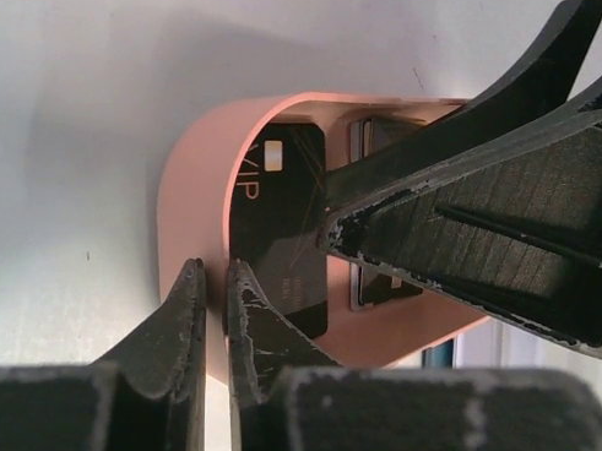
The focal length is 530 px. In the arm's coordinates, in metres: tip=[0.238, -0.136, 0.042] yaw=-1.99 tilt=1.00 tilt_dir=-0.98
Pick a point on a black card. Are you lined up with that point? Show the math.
Black card: pixel (277, 191)
Where the gripper would land if lowered vertically: (151, 255)
Offset right in the picture ≈ 0.043 m
Offset up in the picture ≈ 0.020 m
Picture right, in the arm's axes = (cos(yaw), sin(yaw)) = (cos(-1.99), sin(-1.99)) = (-0.407, -0.913)
Picture up, in the arm's axes = (-sin(yaw), cos(yaw)) = (0.913, -0.407)
Move = offset right · picture right + offset up · picture up = 0.043 · (-0.407, -0.913) + 0.020 · (0.913, -0.407) = (0.001, -0.047) m
Target = tip + move = (0.238, -0.136) + (0.001, -0.047) = (0.239, -0.183) m
Length of the move = √(0.001² + (-0.047)²) = 0.047 m
Lined up (within 0.02 m)? 0.047 ≥ 0.02, so no
